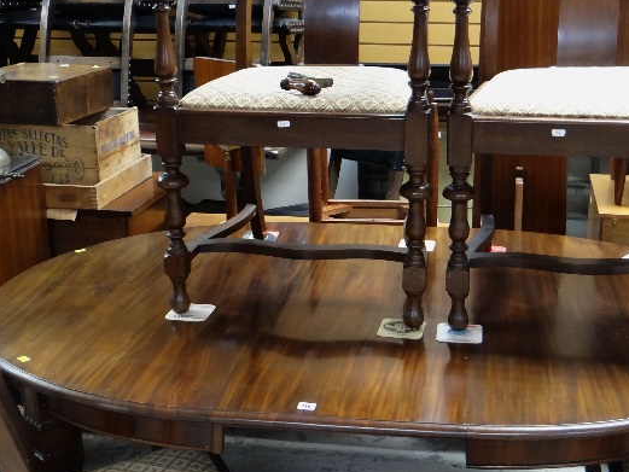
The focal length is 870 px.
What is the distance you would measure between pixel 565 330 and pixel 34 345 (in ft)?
3.33

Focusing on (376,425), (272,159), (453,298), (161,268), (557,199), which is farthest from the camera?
(272,159)

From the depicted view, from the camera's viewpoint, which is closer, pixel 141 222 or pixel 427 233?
pixel 427 233

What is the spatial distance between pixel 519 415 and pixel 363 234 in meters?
0.95

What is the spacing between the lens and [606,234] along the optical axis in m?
2.80

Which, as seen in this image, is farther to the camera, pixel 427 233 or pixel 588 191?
pixel 588 191

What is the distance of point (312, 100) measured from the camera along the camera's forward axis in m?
1.68

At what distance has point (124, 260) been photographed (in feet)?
7.03

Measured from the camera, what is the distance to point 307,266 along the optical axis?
2111 millimetres

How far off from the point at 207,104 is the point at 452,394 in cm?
73

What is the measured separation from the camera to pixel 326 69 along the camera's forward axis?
6.53 feet

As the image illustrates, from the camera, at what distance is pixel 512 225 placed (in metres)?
2.85

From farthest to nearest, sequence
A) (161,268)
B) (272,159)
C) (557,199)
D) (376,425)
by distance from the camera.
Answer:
(272,159)
(557,199)
(161,268)
(376,425)

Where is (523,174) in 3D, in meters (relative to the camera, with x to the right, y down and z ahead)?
(0.68, -0.20, 2.79)

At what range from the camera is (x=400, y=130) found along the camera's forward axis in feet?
5.35

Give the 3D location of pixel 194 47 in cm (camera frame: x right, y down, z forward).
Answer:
(-69, -109, 509)

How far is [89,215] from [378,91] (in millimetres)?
1562

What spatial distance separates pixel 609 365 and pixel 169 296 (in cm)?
92

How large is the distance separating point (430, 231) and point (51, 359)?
1098 millimetres

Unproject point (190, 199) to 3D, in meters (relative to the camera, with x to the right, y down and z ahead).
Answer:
(-0.65, -0.19, 4.58)

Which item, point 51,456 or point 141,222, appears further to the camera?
point 141,222

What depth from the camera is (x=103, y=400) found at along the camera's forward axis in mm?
1443

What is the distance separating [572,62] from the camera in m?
2.17
